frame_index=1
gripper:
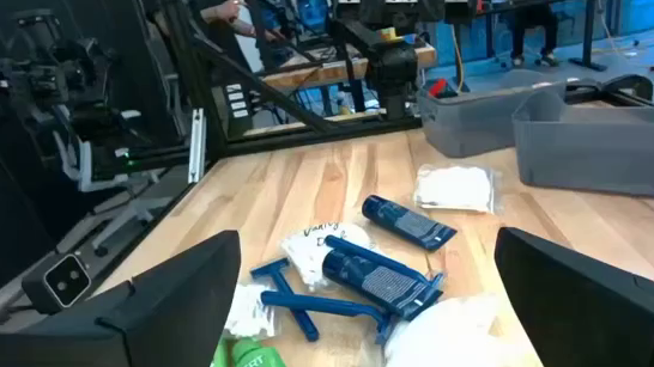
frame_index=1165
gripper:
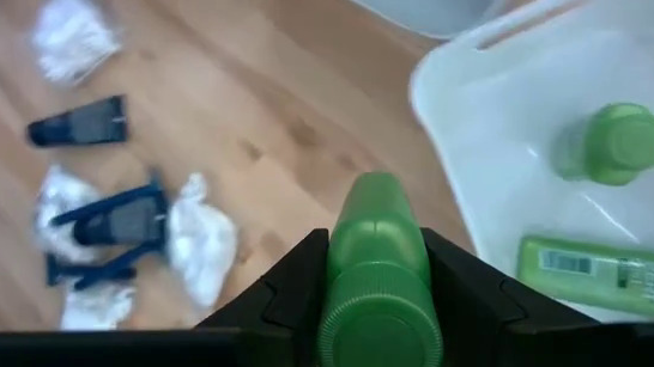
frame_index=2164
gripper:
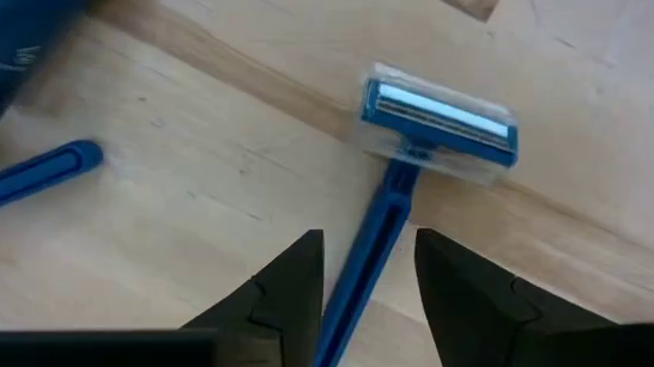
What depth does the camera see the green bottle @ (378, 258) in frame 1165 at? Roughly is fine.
About 8cm
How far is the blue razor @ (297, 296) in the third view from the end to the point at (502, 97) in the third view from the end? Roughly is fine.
About 40cm
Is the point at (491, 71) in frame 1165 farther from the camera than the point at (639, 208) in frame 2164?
Yep
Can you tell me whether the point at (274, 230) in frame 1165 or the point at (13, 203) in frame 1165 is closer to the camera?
The point at (274, 230) in frame 1165
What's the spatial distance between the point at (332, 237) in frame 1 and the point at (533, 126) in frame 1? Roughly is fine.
About 25cm
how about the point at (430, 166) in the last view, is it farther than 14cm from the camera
Nope
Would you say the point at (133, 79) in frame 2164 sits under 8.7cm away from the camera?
Nope
